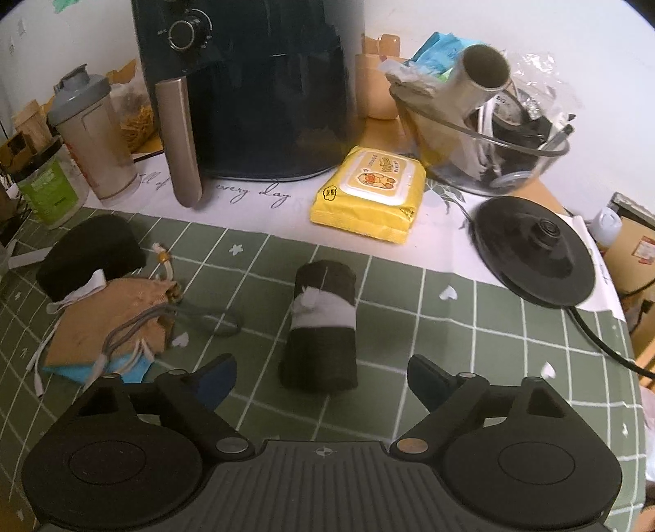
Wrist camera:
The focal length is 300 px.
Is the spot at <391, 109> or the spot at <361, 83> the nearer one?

the spot at <361, 83>

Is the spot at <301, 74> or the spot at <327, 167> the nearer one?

the spot at <301, 74>

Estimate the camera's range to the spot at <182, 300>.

24.0cm

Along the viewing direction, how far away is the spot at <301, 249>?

27.1cm

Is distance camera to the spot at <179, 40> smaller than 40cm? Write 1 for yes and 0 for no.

1

